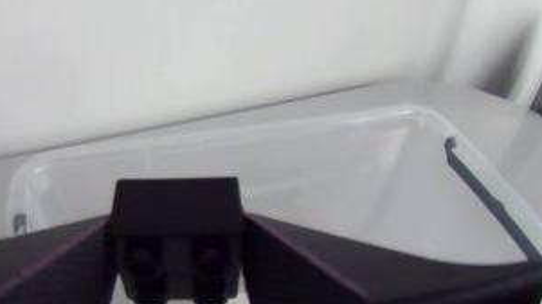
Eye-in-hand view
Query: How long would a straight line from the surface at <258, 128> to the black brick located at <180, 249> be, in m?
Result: approximately 0.148 m
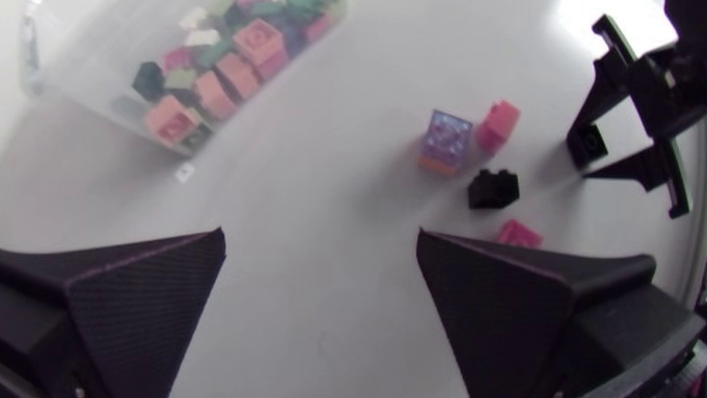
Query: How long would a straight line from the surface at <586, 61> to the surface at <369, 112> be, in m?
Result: approximately 0.267 m
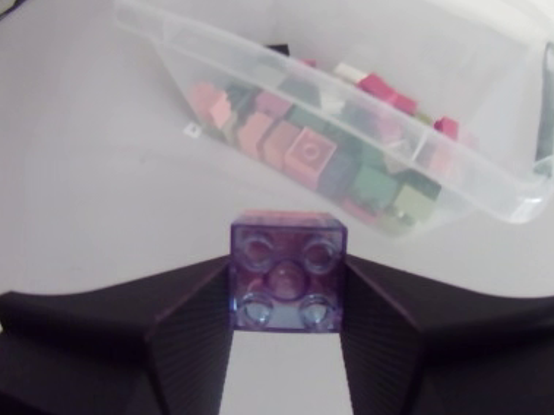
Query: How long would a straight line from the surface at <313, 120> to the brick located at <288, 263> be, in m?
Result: approximately 0.109 m
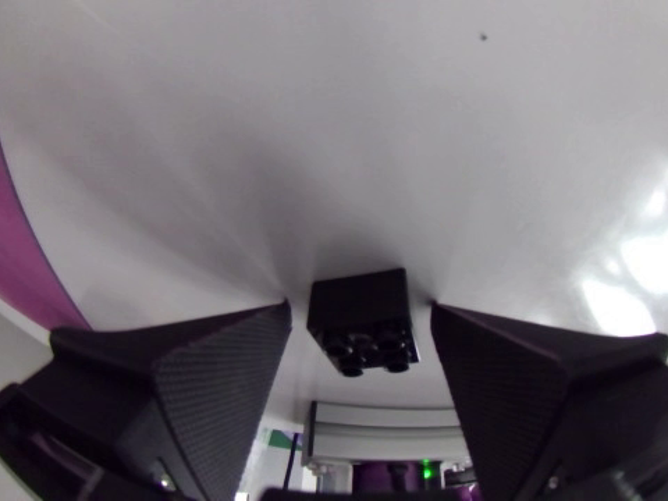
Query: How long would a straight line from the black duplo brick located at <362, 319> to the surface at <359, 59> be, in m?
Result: approximately 0.070 m
